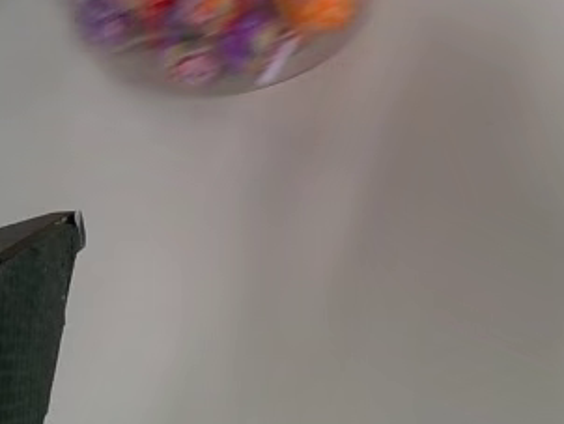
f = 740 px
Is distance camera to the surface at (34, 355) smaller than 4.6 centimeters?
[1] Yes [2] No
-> 2
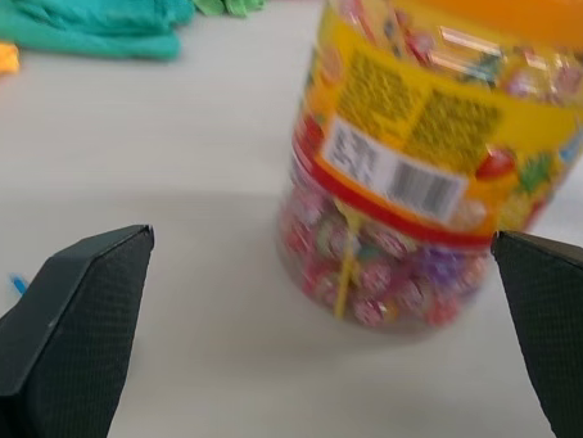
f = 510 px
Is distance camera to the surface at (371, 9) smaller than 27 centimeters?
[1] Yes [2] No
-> 1
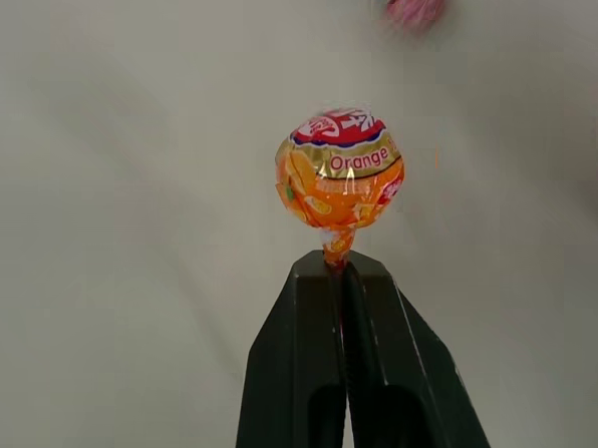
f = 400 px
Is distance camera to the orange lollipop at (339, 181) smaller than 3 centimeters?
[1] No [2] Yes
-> 1
